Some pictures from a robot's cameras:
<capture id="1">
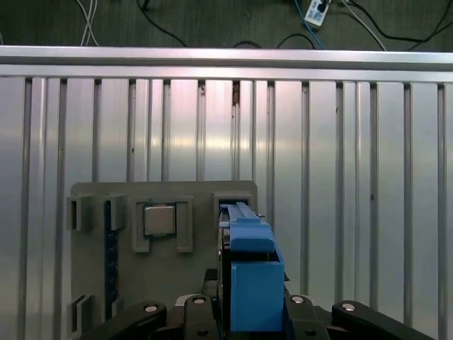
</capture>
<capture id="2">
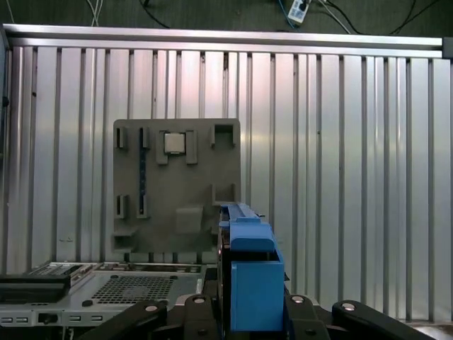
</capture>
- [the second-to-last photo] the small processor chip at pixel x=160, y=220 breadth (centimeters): 3.3
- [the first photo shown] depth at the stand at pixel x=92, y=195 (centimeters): 31.0
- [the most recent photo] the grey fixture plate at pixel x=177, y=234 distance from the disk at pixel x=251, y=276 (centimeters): 36.7
